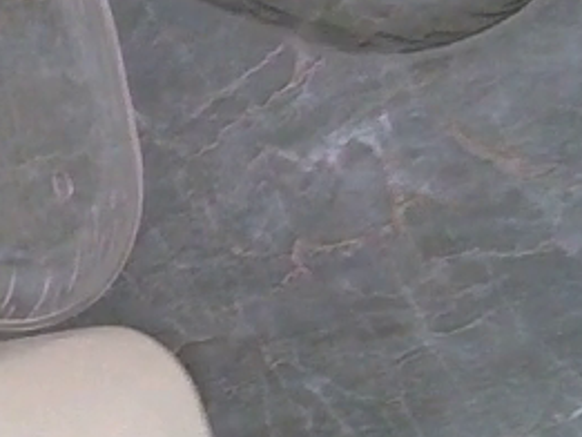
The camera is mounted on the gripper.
How far back from the lens is the spot at (x=221, y=317)? -> Estimated at 0.256 m.
Can you tell how far the spot at (x=411, y=333) is from the camera? -> I'd estimate 0.239 m.
what is distance between the spot at (x=221, y=317) and the spot at (x=74, y=16) -> Estimated: 0.102 m.
How much distance lies between the spot at (x=76, y=188) and the spot at (x=500, y=226), point to point? -> Roughly 0.127 m.
The spot at (x=500, y=226) closer than 0.4 m to the lens? -> Yes
Is the spot at (x=76, y=188) less than 0.11 m out from the lens? -> No
Please tell me the depth of the spot at (x=74, y=16) as seen from the camera. -> Estimated at 0.262 m.
